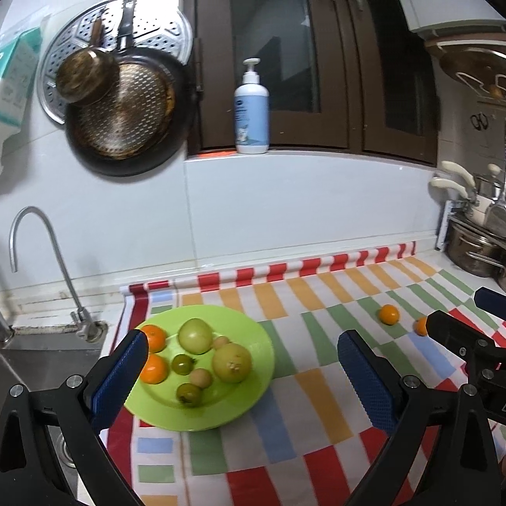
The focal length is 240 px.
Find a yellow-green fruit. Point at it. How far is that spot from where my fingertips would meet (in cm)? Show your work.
Where the fingertips would meet: at (242, 327), depth ≈ 13.1 cm
Yellow-green fruit: at (232, 363), depth ≈ 25.3 cm
Ahead = object depth - fingertip depth = 25.3 - 13.1 = 12.2 cm
Right of the fingertips ≈ -1.1 cm
Down from the fingertips ≈ 7.6 cm
Distance = sqrt(ahead^2 + right^2 + down^2) = sqrt(12.2^2 + (-1.1)^2 + 7.6^2) = 14.4 cm
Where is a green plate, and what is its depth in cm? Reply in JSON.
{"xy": [257, 350], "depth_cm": 30.7}
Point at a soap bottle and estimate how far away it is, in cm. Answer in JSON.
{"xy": [252, 113], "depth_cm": 35.5}
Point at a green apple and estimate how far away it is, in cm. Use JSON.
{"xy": [195, 336], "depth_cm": 30.1}
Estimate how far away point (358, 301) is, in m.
0.41
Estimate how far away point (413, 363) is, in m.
0.26
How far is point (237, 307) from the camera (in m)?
0.42
